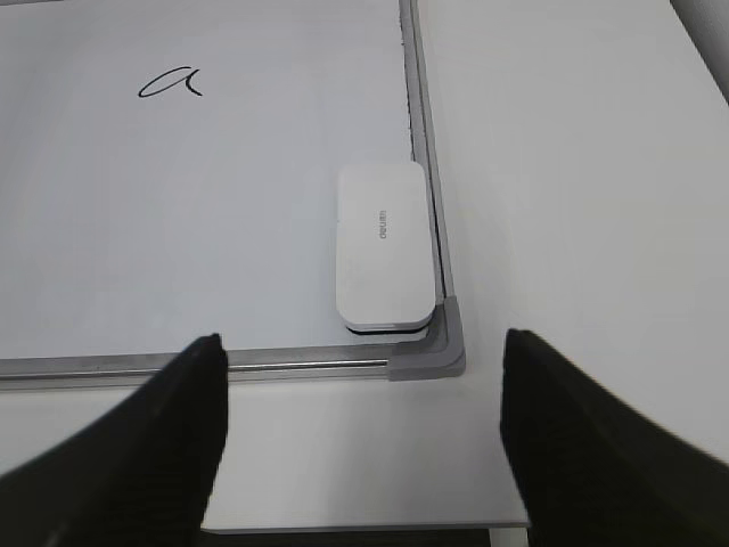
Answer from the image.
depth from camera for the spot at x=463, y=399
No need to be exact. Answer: 33 centimetres
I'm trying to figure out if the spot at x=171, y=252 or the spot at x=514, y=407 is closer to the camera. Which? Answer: the spot at x=514, y=407
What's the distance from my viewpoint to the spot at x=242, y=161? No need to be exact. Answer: 44 centimetres
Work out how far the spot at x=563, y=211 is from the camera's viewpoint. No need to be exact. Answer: 40 centimetres
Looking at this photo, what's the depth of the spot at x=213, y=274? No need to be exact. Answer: 38 centimetres
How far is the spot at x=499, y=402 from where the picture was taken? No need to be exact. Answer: 33 centimetres
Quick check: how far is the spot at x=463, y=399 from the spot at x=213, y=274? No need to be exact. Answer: 18 centimetres
